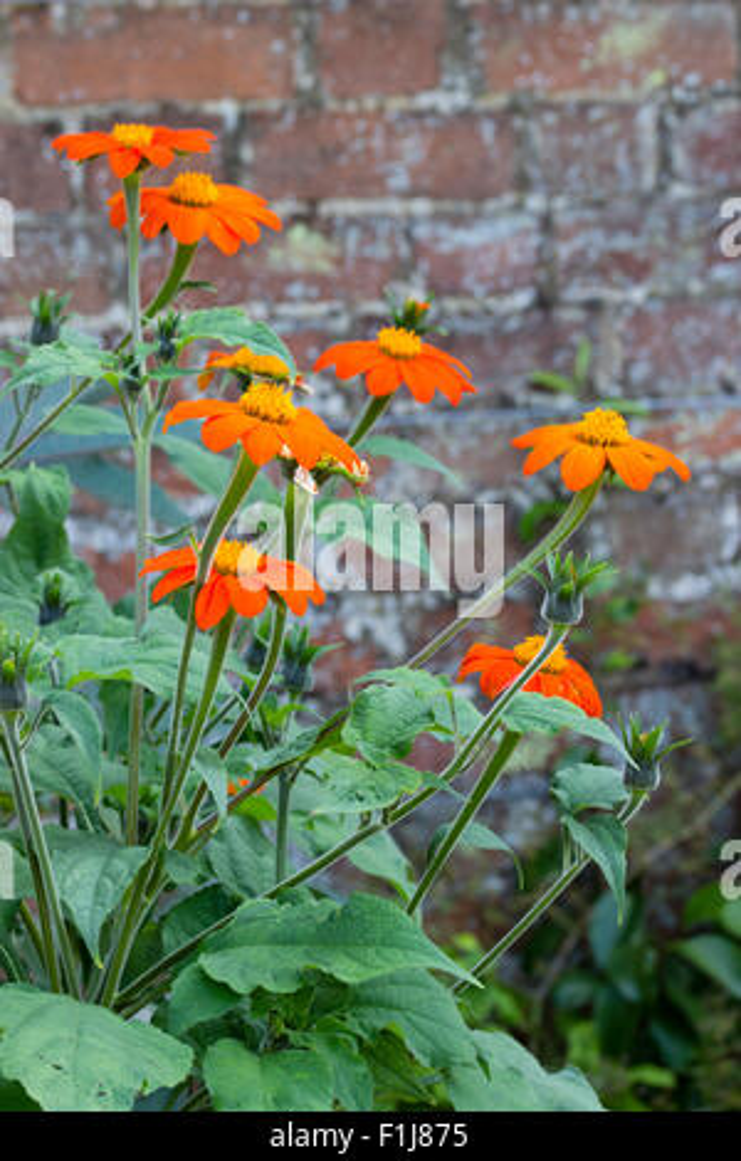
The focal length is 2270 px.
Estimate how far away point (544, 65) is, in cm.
184.0
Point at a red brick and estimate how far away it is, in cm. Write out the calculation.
Position in the image: (384, 154)
Edge pixels: (255, 154), (512, 154)
Size in pixels = 512 - 255 = 257 px
Real size ~ 20.5 cm
Distance = focal length * real size / size in pixels = 2270 * 20.5 / 257 = 181.1 cm
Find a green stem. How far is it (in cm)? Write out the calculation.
Position in the image: (139, 510)
Edge pixels: (134, 174), (134, 841)
Size in pixels = 841 - 174 = 667 px
Real size ~ 31.6 cm
Distance = focal length * real size / size in pixels = 2270 * 31.6 / 667 = 107.5 cm
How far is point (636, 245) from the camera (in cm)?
191.6
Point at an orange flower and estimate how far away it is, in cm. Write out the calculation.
Position in the image: (265, 428)
Edge pixels: (171, 408), (356, 455)
Size in pixels = sqrt((356 - 171)**2 + (455 - 408)**2) = 191 px
Real size ~ 8.0 cm
Distance = focal length * real size / size in pixels = 2270 * 8.0 / 191 = 95.1 cm
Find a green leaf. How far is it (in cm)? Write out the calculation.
Position in the image: (319, 944)
Edge pixels: (203, 952), (465, 972)
Size in pixels = sqrt((465 - 203)**2 + (972 - 952)**2) = 263 px
Real size ~ 11.0 cm
Distance = focal length * real size / size in pixels = 2270 * 11.0 / 263 = 94.9 cm
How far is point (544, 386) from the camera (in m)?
1.92
